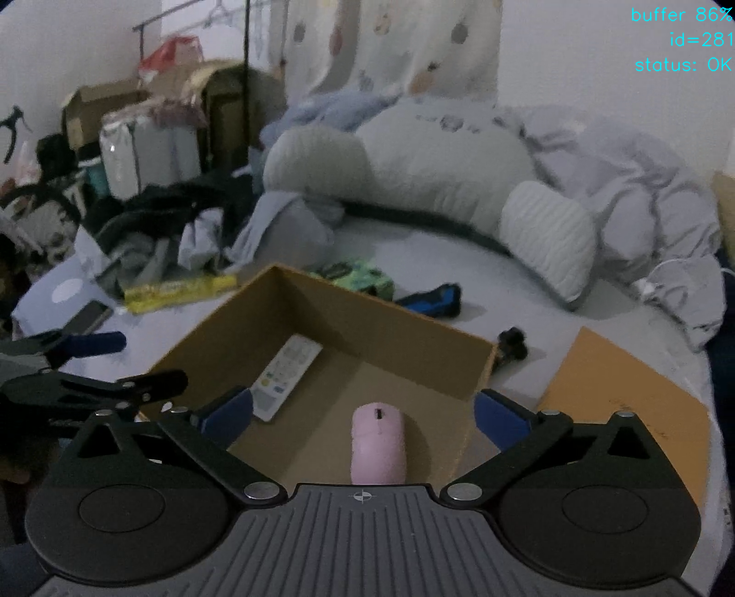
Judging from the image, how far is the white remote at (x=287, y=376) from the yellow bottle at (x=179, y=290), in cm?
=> Straight line: 27.3 centimetres.
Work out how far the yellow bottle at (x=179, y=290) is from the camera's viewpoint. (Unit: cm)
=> Close to 53.0 centimetres.
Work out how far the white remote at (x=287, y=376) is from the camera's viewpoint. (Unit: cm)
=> Maybe 41.5 centimetres.
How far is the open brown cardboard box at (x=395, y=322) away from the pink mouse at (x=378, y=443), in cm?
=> That's roughly 13.5 centimetres.
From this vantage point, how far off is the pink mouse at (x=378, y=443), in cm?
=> The camera is 33.6 centimetres from the pink mouse at (x=378, y=443).
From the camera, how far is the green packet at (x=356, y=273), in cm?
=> Its depth is about 54.6 centimetres.
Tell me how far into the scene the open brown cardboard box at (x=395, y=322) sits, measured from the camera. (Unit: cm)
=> Its depth is about 38.6 centimetres.
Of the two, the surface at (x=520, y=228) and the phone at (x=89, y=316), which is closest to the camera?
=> The phone at (x=89, y=316) is closer to the camera.
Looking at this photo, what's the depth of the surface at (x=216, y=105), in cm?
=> Roughly 126.3 centimetres.
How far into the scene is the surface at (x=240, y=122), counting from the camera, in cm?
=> The depth is 138.6 centimetres.
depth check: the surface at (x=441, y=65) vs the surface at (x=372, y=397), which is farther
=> It's the surface at (x=441, y=65).
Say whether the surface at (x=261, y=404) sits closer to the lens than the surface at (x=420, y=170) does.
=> yes
